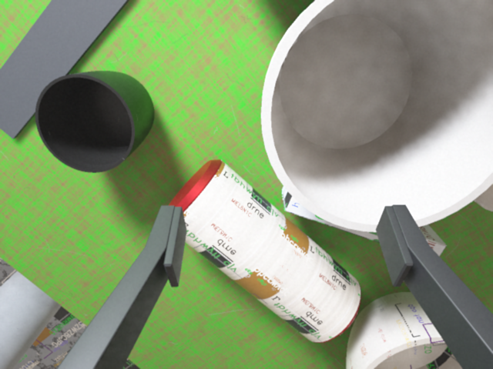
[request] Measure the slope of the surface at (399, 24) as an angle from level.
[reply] ~82 degrees
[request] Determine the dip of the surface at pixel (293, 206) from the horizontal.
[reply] ~1 degree
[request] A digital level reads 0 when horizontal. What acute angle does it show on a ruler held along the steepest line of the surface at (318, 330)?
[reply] ~14 degrees
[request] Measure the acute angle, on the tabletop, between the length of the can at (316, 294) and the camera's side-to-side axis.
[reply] ~43 degrees
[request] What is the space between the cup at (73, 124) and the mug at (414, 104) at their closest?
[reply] ~7 centimeters
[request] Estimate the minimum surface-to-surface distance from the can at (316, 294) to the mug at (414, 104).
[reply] ~3 centimeters
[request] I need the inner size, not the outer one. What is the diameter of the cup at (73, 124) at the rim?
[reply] ~5 centimeters
